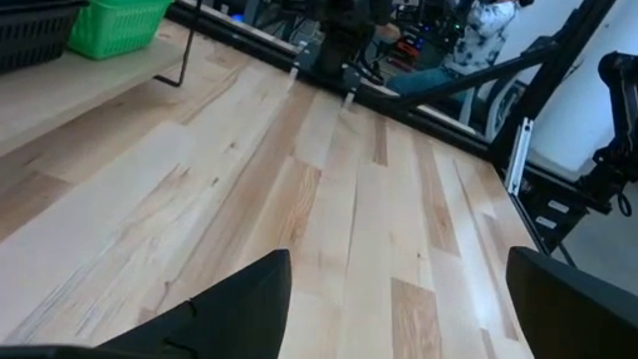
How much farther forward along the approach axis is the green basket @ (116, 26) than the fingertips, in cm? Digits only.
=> 29.8
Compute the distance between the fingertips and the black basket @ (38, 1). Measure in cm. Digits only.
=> 33.2
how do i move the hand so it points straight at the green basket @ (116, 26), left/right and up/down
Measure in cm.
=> 23.4 left, 7.5 up
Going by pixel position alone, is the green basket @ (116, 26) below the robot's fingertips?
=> no
